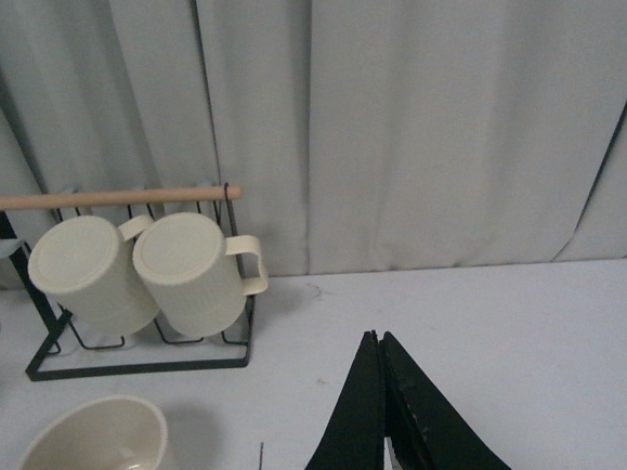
**Question:** Estimate the camera's range to the curtain located at x=444, y=120.
**Answer:** 440 millimeters

**Question:** Compared with the spot at x=289, y=456, is the spot at x=287, y=115 closer to the camera?
**Answer:** no

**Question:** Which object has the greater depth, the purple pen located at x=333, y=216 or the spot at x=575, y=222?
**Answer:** I can't answer that: there isn't a purple pen in the photo.

**Question:** Tell me how far it is between the spot at x=602, y=318 and the spot at x=258, y=37.
**Answer:** 488 millimeters

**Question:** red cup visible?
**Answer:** no

